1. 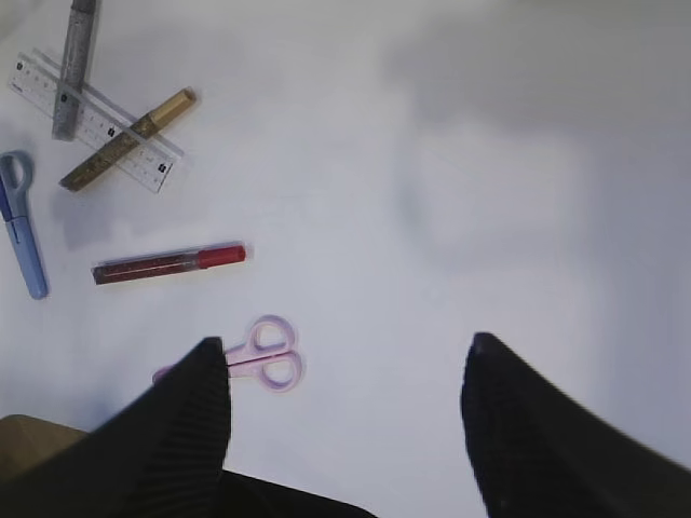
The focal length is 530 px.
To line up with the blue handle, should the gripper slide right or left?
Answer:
left
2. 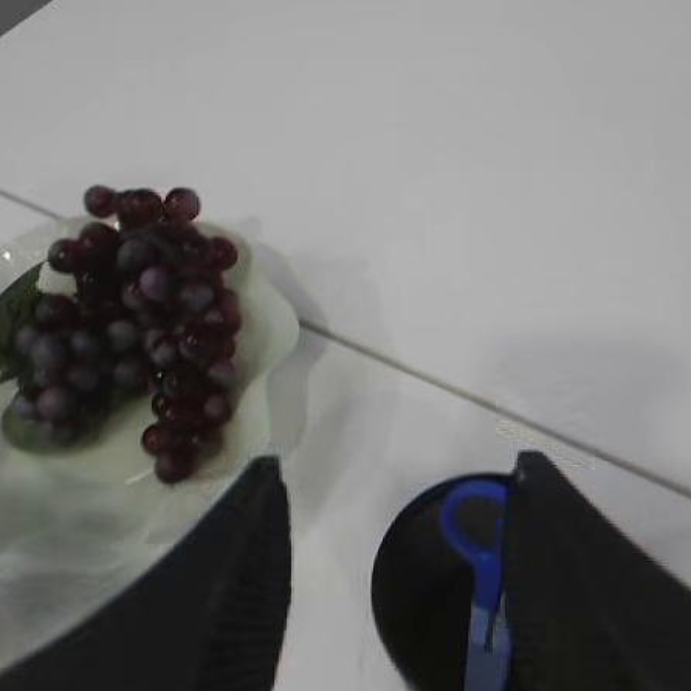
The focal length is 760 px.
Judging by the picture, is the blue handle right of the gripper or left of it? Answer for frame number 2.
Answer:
right
